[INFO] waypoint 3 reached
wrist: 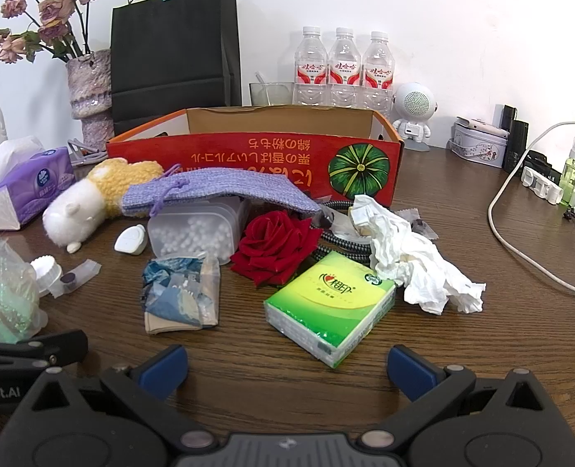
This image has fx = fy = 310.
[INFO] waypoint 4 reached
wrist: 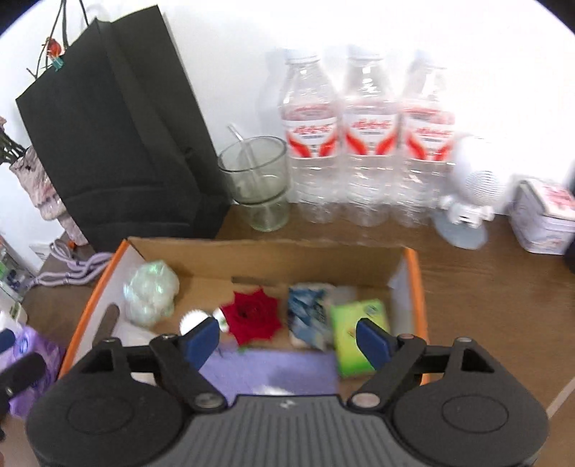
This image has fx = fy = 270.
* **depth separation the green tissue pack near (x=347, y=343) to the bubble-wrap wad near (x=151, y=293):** 4cm.
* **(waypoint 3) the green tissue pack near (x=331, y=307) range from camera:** 16cm.
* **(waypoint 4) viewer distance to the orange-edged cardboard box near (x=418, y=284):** 20cm.
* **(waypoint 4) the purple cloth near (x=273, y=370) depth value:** 23cm.
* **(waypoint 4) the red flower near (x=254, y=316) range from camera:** 25cm.
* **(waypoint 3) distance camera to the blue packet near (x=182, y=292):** 16cm.
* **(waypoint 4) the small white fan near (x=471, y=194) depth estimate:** 24cm.
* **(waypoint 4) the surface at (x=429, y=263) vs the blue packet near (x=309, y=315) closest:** The blue packet near (x=309, y=315).
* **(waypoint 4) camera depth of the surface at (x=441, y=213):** 32cm.
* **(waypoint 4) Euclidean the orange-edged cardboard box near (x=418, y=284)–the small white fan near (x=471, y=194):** 15cm.
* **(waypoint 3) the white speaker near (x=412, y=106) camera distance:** 50cm.
